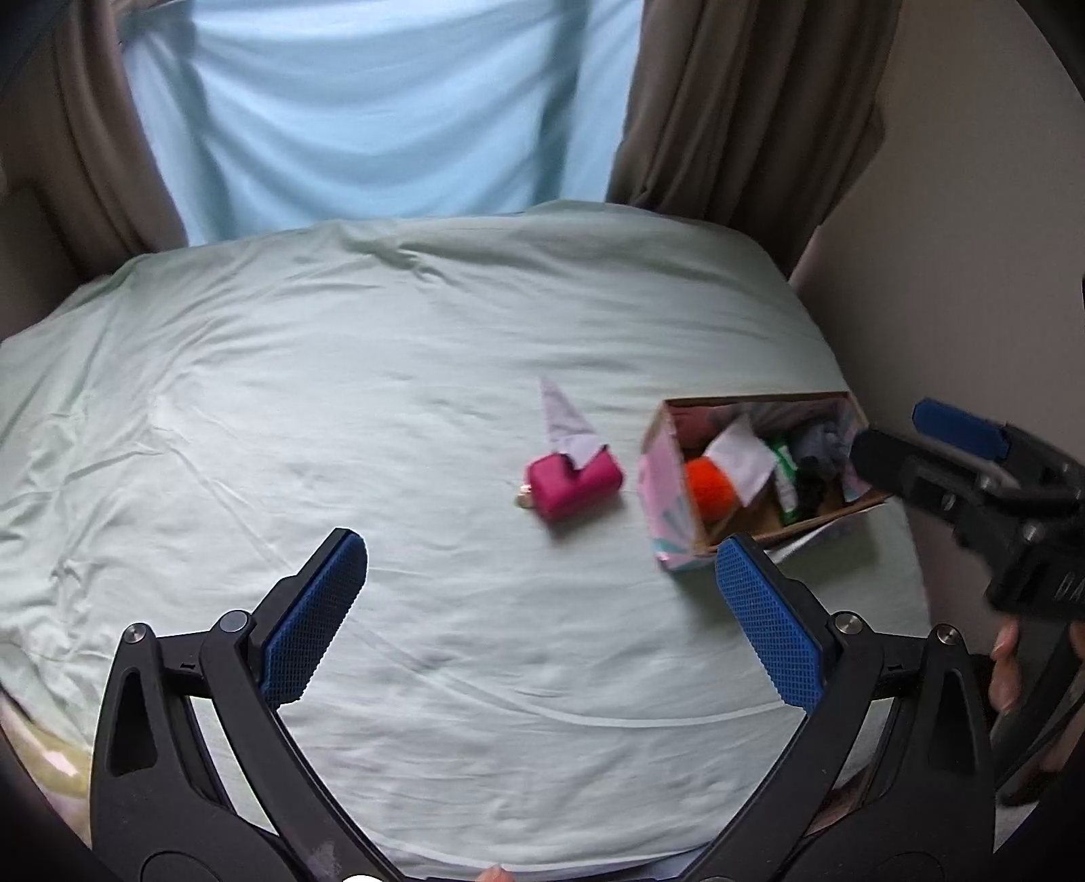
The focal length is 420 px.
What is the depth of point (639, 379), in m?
0.576
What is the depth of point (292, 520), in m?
0.416
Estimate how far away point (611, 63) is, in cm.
66.8
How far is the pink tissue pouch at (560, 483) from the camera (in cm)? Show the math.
Physical size ≈ 10.0 cm
Edges: (532, 497), (613, 458)
Size in the image = √((613 - 532)² + (497 - 458)²) = 90 px
Distance = focal length × physical size / size in the image = 420 × 10.0 / 90 = 46.7 cm
